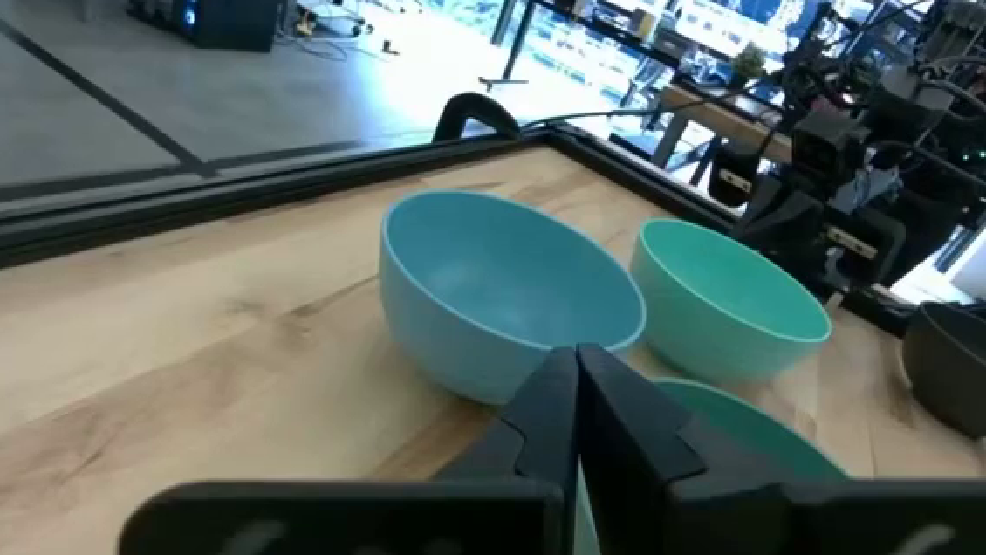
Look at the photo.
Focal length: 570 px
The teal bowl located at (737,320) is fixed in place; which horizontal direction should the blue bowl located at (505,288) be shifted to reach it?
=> right
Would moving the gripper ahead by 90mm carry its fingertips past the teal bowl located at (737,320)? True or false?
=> False
